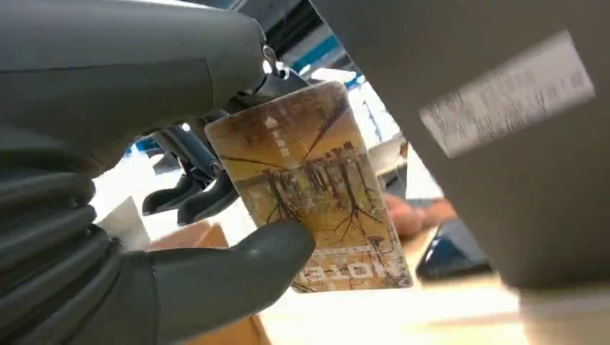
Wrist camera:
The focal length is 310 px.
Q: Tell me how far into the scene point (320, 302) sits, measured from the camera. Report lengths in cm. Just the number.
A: 28.7
